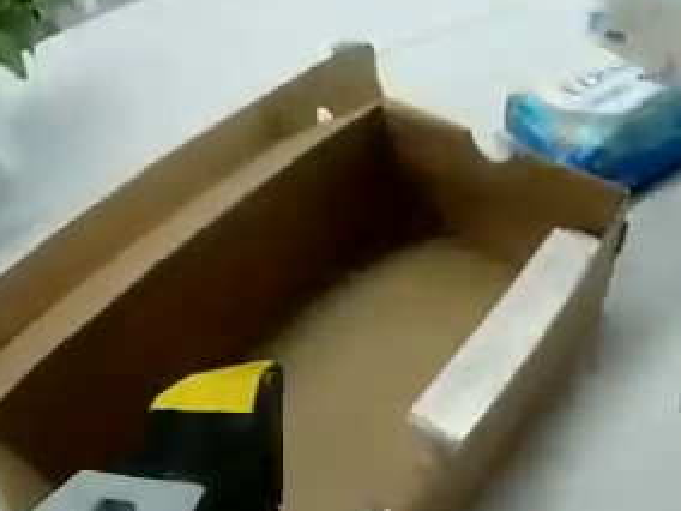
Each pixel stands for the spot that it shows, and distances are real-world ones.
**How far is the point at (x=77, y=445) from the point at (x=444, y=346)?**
207 mm

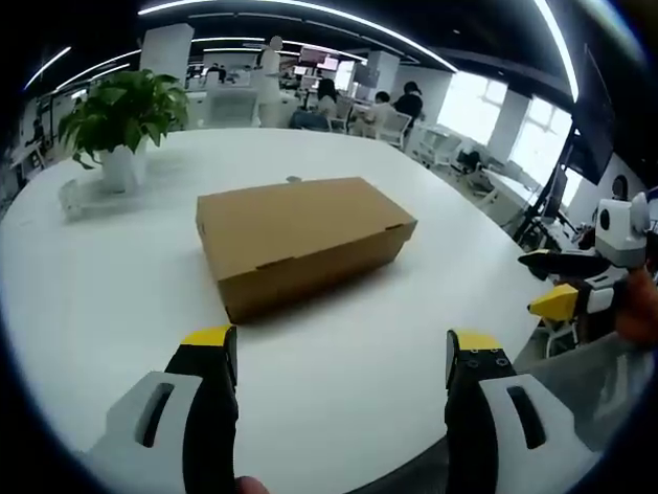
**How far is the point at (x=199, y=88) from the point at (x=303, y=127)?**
3385 mm

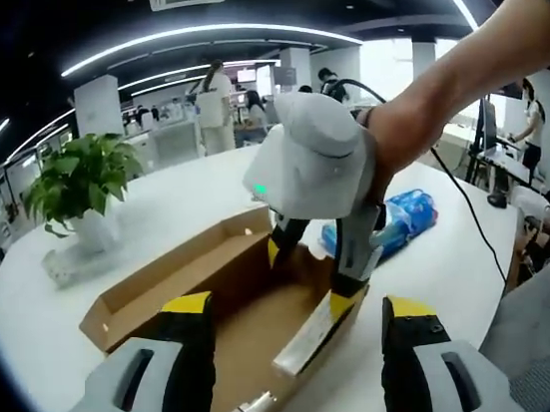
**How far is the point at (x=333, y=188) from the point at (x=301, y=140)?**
33 mm

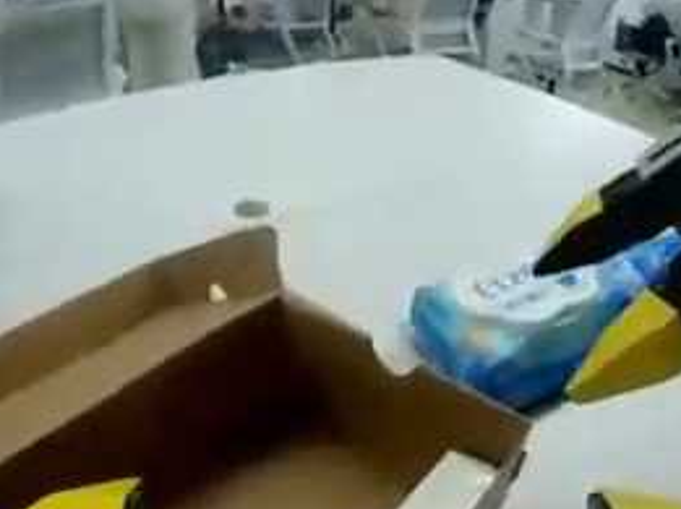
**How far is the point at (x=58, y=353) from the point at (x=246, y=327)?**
166 mm

